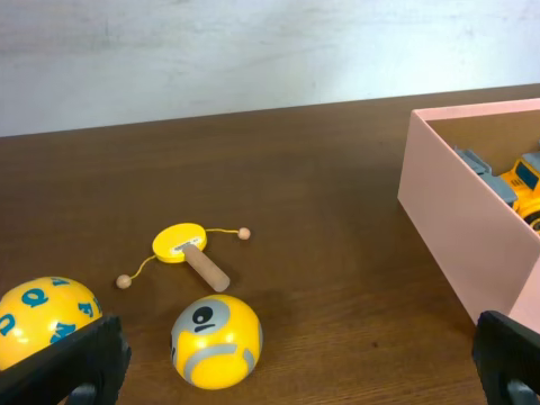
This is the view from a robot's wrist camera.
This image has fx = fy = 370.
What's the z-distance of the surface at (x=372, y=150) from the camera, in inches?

The surface at (x=372, y=150) sits about 18.9 in away.

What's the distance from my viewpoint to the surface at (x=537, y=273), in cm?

The depth is 20.2 cm.

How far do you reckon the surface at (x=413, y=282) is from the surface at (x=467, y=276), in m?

Looks like 0.046 m.

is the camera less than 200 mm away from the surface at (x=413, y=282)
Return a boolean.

false

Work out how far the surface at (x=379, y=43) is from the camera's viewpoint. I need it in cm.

Close to 57.2 cm.

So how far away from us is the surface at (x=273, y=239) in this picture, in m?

0.357 m, roughly.

